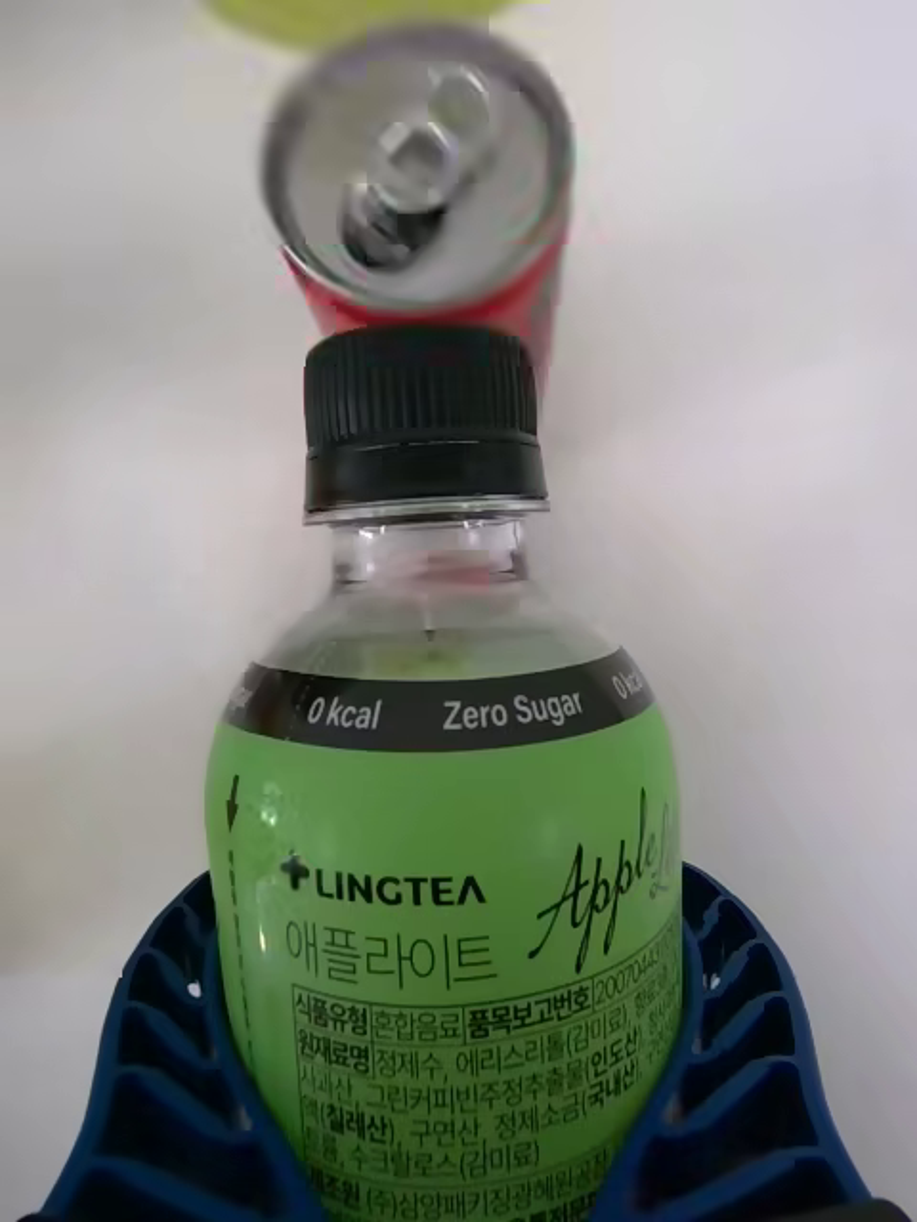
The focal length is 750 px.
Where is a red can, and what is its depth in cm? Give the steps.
Position in the image: (396, 172)
Opposite edges: (264, 168), (568, 212)
Apparent span = √((568 - 264)² + (212 - 168)²) = 307 px
Real span ≈ 5.1 cm
Depth = focal length · real span / apparent span = 750 · 5.1 / 307 = 12.5 cm
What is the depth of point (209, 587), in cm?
22.3
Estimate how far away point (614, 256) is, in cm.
22.9
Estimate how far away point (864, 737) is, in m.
0.207
